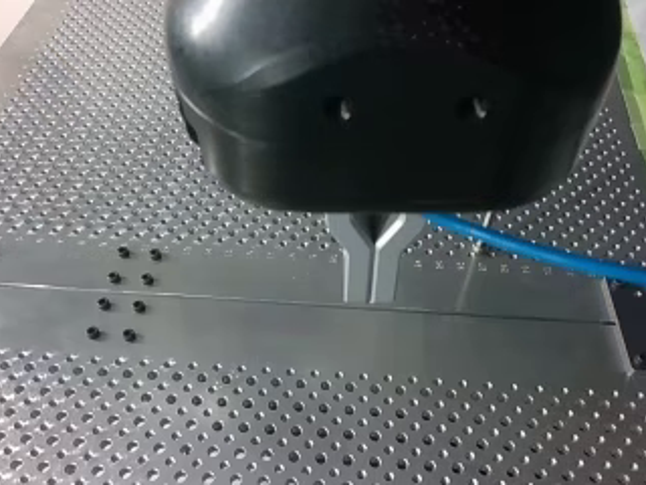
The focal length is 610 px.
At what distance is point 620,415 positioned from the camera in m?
0.477

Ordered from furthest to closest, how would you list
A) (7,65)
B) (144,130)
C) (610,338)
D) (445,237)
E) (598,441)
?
(7,65) → (144,130) → (445,237) → (610,338) → (598,441)

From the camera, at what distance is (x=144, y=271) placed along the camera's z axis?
56.4 cm

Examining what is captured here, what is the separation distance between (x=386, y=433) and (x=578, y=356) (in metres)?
0.179

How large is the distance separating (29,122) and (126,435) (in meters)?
0.419

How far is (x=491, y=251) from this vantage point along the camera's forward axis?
0.589 m

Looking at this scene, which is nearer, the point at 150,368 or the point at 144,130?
the point at 150,368

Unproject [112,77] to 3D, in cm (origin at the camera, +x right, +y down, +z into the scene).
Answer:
(-26.1, -20.4, 77.0)

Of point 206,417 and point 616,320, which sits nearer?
point 206,417

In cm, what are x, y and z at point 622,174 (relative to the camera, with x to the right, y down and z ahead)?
(32.2, -7.2, 66.3)

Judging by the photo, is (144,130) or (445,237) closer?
(445,237)

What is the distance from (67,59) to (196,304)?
0.438 m

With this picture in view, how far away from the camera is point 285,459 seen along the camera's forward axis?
448 millimetres

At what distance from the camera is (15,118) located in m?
0.713

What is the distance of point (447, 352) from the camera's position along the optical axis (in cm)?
51.2

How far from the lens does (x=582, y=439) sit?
462 millimetres

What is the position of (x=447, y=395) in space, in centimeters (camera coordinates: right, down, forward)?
(9.9, 12.2, 48.8)

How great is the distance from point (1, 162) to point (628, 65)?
2.514ft

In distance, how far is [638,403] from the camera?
48.3 centimetres

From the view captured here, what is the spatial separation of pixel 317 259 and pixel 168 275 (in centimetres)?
13.8

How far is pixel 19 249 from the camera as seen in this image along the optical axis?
1.900ft

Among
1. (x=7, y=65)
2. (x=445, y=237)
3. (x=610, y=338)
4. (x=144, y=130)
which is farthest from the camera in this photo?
(x=7, y=65)

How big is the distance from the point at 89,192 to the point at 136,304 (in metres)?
0.162
